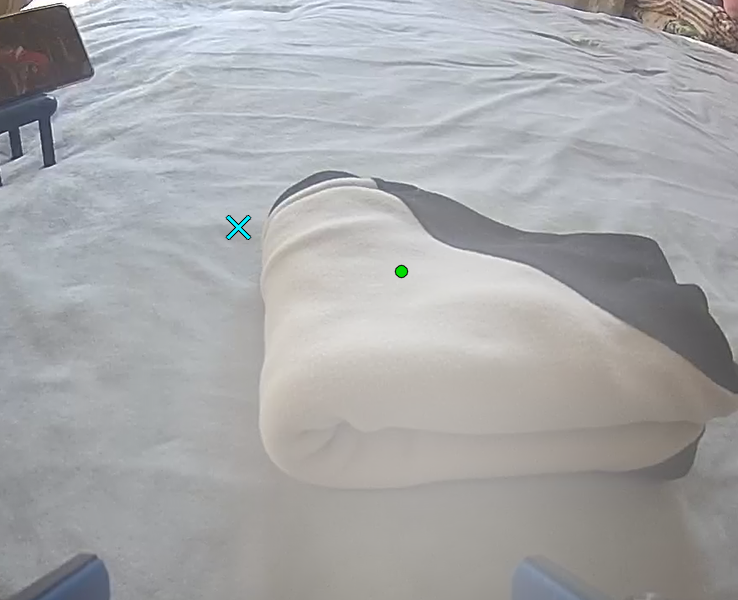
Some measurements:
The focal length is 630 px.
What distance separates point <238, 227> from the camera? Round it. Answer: ~14 inches
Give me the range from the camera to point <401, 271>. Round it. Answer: ~10 inches
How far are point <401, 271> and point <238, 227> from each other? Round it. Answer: ~6 inches
